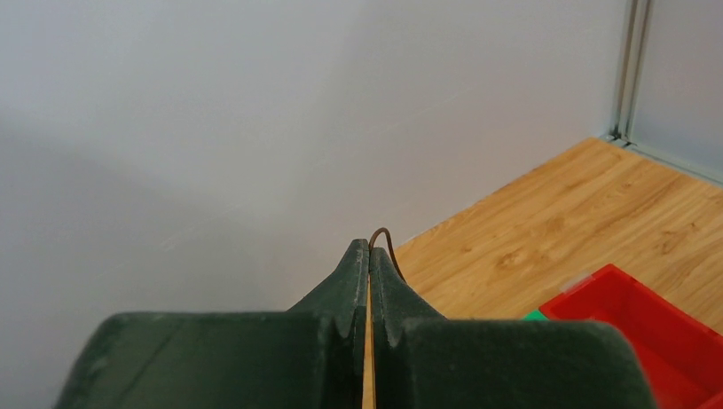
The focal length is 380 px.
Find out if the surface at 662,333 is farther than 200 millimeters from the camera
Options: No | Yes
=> Yes
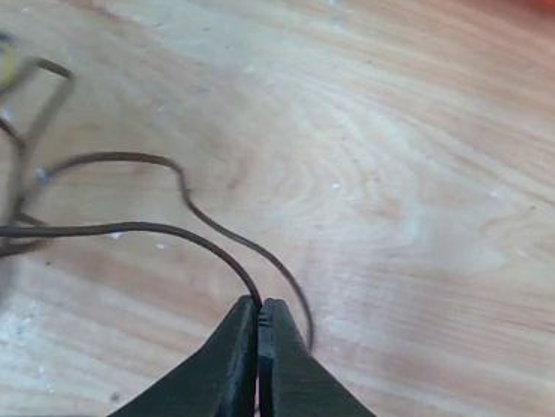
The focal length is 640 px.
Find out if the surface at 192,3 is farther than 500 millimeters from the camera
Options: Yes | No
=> No
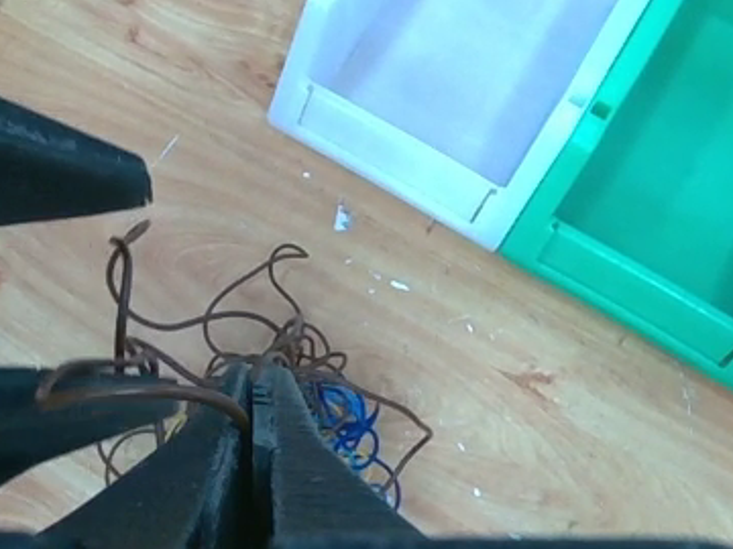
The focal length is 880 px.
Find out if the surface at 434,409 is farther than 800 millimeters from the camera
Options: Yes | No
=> No
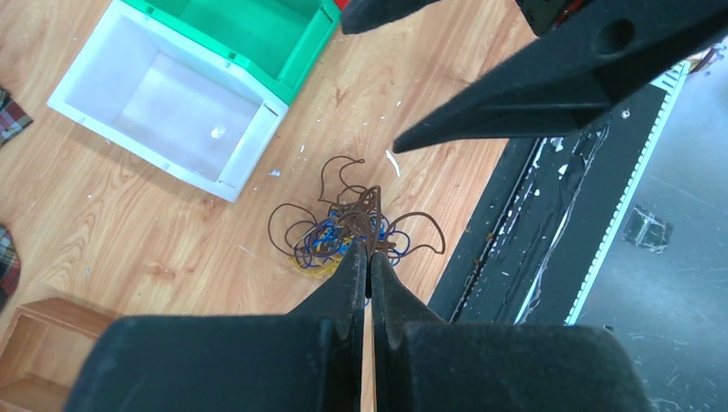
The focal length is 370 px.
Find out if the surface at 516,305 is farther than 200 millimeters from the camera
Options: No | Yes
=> Yes
